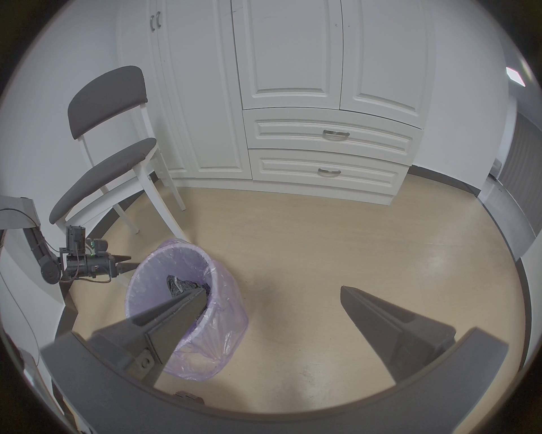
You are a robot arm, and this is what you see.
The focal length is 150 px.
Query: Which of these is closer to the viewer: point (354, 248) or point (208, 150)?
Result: point (354, 248)
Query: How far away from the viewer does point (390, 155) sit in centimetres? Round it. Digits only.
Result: 50
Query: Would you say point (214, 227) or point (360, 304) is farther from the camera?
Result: point (214, 227)
